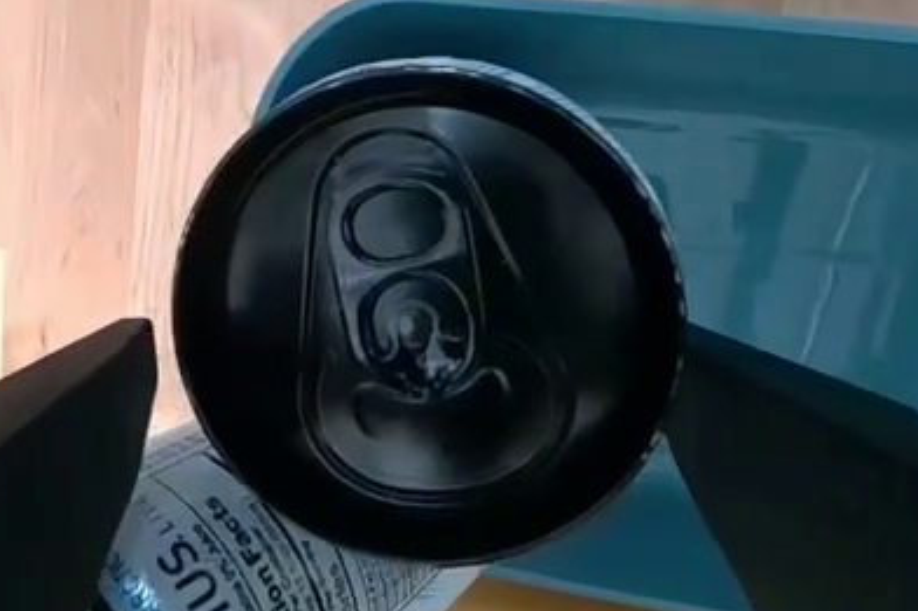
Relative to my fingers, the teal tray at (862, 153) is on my right.
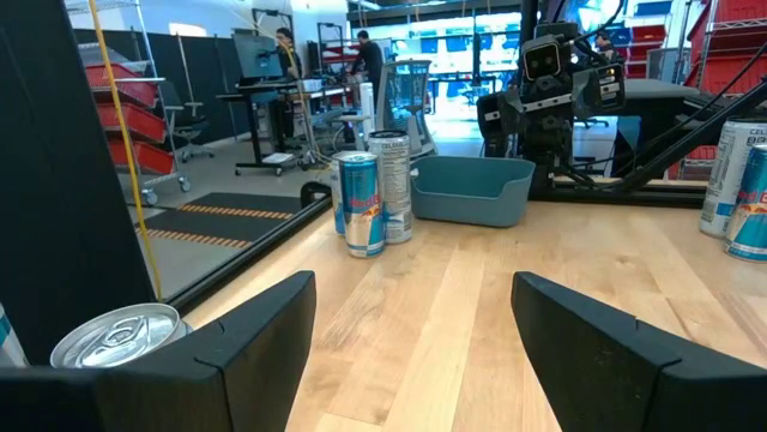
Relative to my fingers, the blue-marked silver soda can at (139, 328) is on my left.
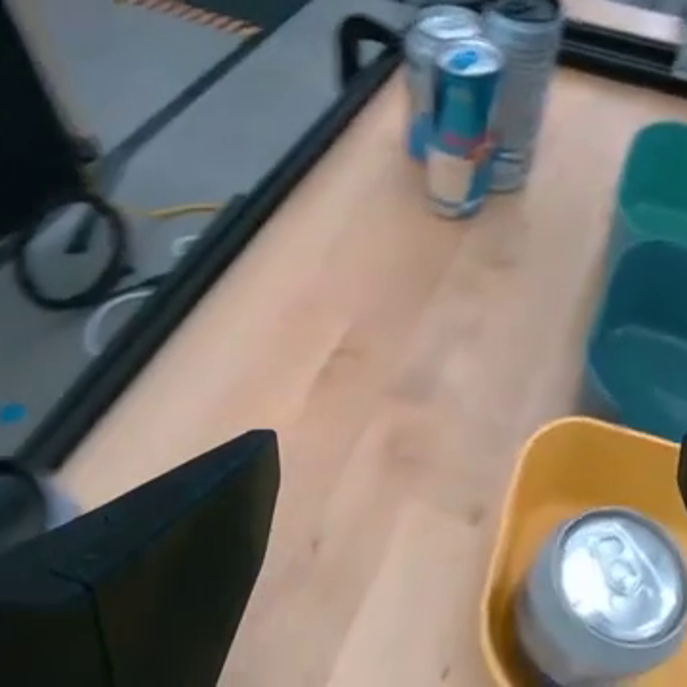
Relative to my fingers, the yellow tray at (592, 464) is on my right.
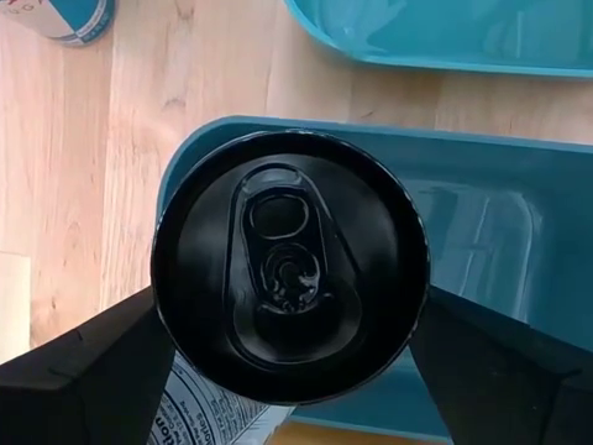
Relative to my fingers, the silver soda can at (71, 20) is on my left.
